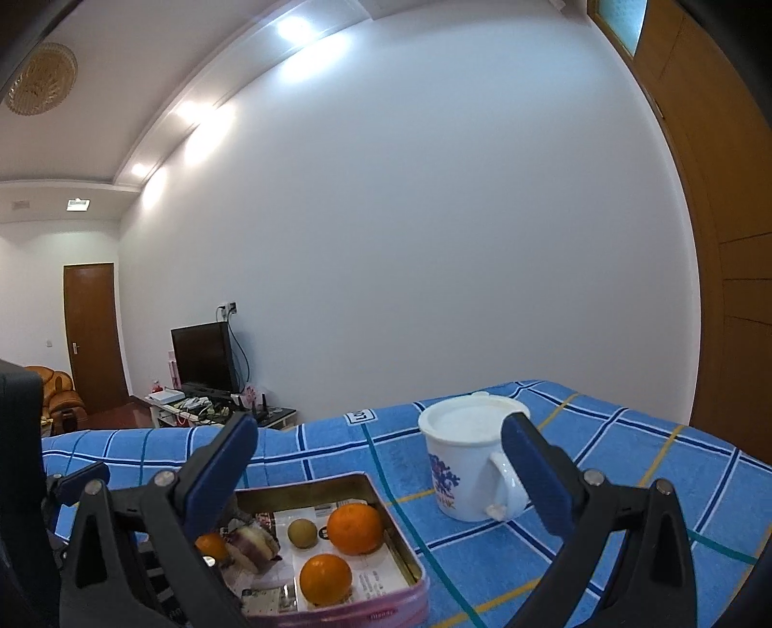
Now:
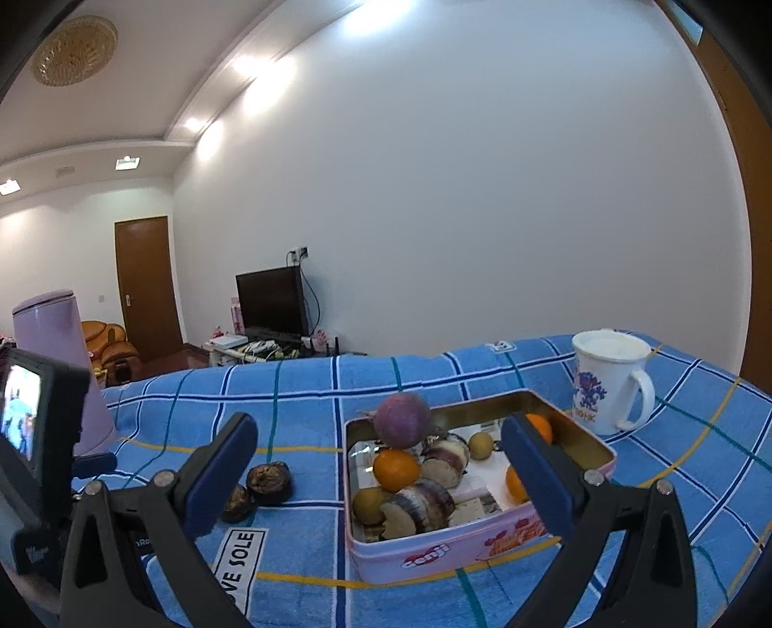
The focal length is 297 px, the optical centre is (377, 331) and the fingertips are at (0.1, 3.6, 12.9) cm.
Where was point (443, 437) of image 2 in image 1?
[247, 523]
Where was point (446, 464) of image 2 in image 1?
[239, 552]
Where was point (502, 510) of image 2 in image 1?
[297, 608]
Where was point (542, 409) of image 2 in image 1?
[373, 497]
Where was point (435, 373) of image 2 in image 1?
[279, 448]
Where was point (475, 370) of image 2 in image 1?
[321, 446]
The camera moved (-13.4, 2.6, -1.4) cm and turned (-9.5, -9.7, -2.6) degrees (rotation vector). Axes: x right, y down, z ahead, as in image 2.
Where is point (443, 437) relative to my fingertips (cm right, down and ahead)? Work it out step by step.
In image 1: (247, 523)
Lens distortion: too large to triangulate
Depth ≈ 23.8 cm
Right of the camera ≈ 5.6 cm
Down from the camera ≈ 9.1 cm
Offset = (right, down, depth) − fingertips = (5.6, 9.1, 23.8) − (0.1, 3.6, 12.9) = (5.5, 5.5, 10.9) cm
Between the fingers? no
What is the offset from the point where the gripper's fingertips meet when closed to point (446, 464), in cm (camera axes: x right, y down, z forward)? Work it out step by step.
In image 1: (239, 552)
Lens distortion: too large to triangulate
Depth ≈ 21.5 cm
Right of the camera ≈ 5.5 cm
Down from the camera ≈ 10.6 cm
Offset = (right, down, depth) − fingertips = (5.5, 10.6, 21.5) − (0.1, 3.6, 12.9) = (5.4, 7.0, 8.6) cm
Between the fingers? no
